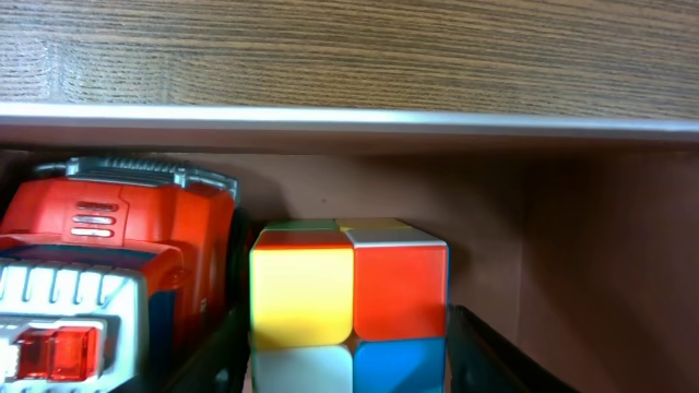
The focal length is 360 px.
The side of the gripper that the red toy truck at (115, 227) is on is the left.
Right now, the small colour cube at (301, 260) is 2.4 centimeters from the gripper tips.
